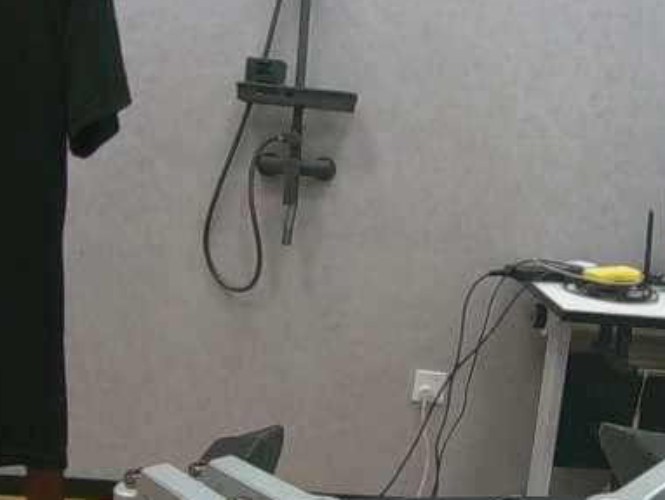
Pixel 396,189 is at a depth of 1.751 meters.
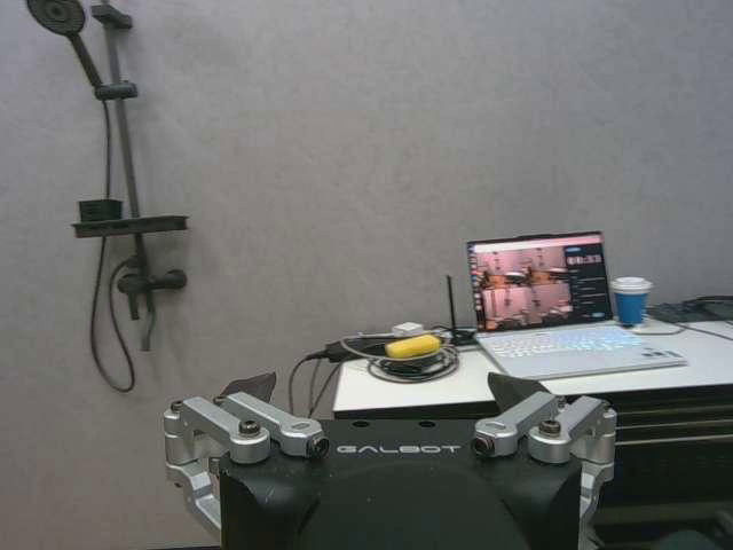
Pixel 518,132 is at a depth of 1.236 meters.
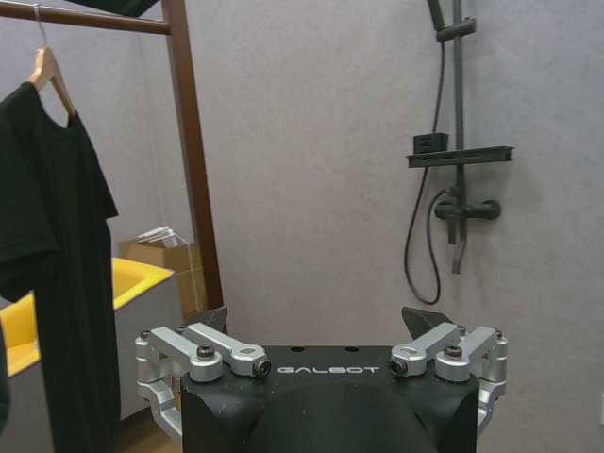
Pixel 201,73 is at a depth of 1.763 meters.
